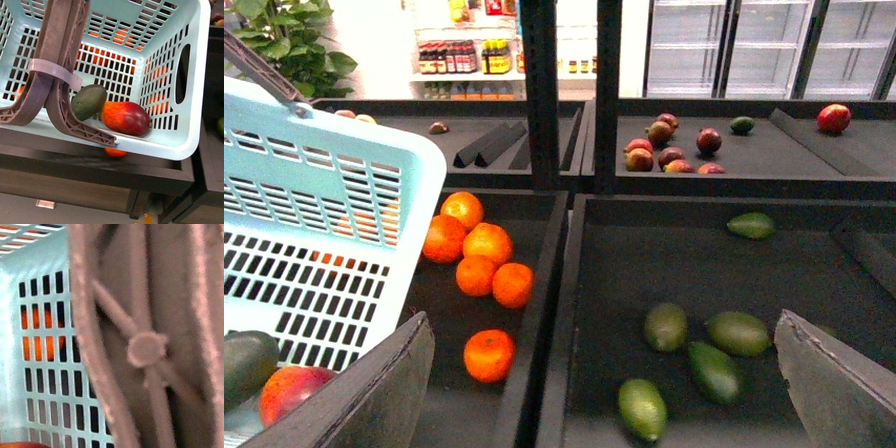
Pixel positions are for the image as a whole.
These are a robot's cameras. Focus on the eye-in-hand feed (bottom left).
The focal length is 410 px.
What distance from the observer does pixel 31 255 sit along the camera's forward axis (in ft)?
1.046

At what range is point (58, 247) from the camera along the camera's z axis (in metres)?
0.302

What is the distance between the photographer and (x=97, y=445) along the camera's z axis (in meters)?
0.301

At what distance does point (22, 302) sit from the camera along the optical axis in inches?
13.24

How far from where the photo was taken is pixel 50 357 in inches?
14.55

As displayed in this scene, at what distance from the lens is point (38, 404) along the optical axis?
1.091 feet

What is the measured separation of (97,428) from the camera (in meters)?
0.301
